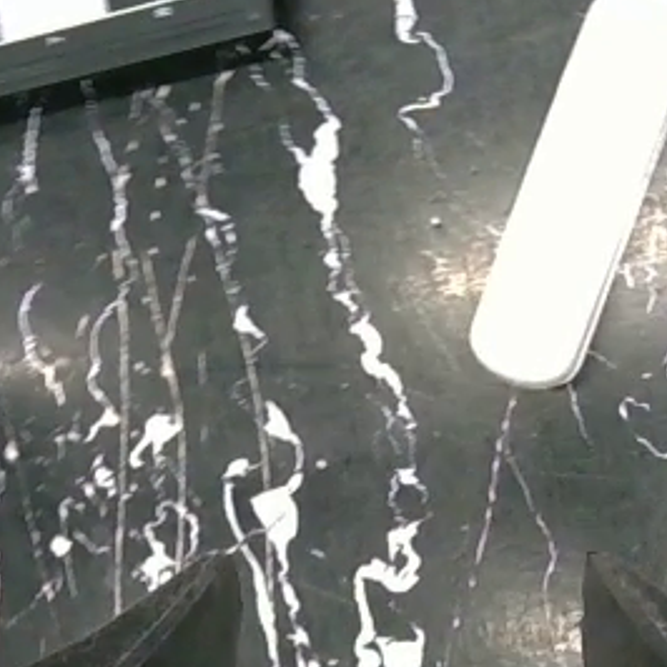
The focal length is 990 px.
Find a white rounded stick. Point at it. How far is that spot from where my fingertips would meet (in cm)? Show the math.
Where the fingertips would meet: at (407, 582), depth ≈ 14.9 cm
White rounded stick: at (608, 121), depth ≈ 24.6 cm
Forward = object depth − fingertip depth = 24.6 − 14.9 = 9.7 cm
Right of the fingertips ≈ 4.9 cm
Down from the fingertips ≈ -10.2 cm
Distance = √(forward² + right² + down²) = √(9.7² + 4.9² + (-10.2)²) = 14.9 cm
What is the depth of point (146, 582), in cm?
33.4
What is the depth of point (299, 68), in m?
0.30
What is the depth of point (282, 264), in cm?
31.1
